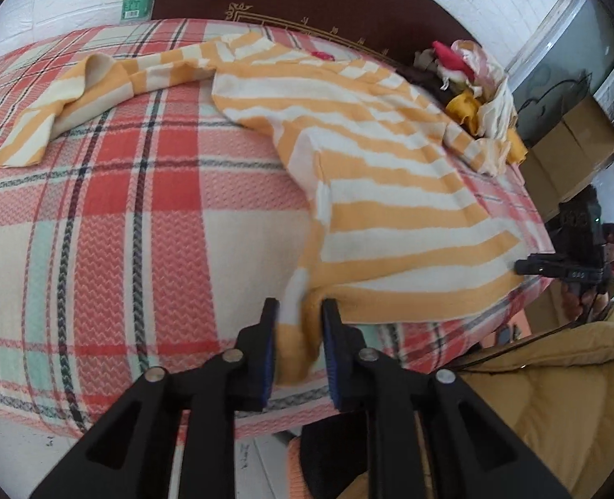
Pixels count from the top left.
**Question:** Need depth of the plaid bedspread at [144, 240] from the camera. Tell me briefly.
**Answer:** The distance from the camera to the plaid bedspread at [144, 240] is 13.2 centimetres.

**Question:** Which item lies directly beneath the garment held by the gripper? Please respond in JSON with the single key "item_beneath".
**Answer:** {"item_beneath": "plaid bedspread"}

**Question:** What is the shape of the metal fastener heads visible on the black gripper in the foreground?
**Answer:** The fastener heads are round.

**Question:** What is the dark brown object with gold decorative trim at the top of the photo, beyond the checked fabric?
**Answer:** A headboard

